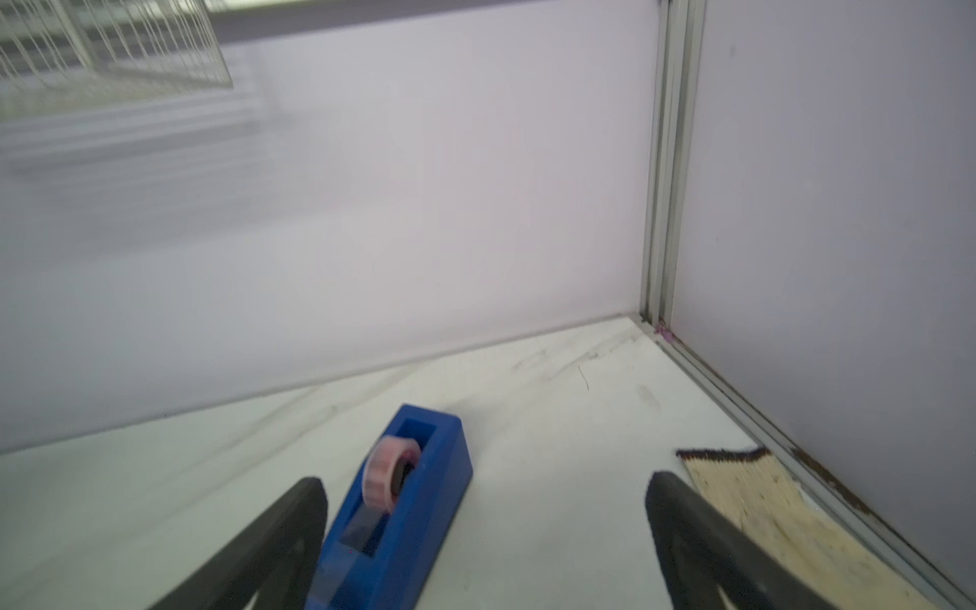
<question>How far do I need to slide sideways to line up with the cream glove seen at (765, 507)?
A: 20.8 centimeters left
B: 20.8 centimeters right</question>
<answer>B</answer>
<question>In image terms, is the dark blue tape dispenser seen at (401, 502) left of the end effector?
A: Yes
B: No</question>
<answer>A</answer>
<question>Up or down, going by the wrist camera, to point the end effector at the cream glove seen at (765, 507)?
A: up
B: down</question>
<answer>B</answer>
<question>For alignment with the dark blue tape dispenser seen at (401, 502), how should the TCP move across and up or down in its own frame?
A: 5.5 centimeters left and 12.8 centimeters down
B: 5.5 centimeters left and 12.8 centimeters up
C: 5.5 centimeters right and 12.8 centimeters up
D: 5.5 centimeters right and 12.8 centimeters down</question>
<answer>A</answer>
